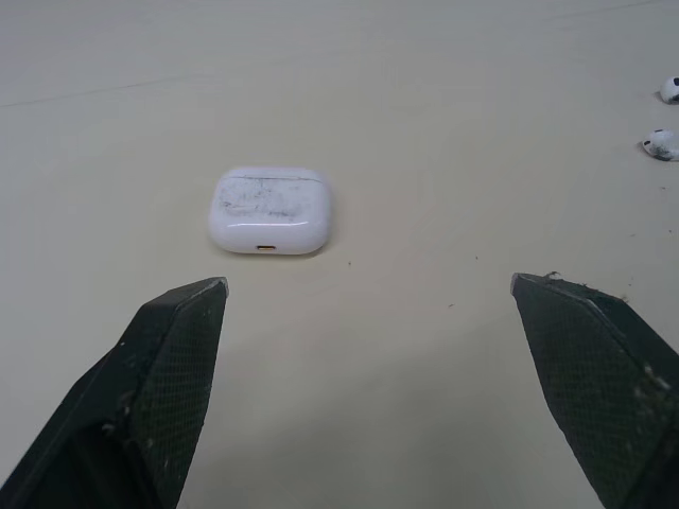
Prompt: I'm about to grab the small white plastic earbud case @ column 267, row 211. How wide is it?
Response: 47 mm

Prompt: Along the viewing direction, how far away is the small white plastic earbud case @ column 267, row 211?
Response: 162 mm

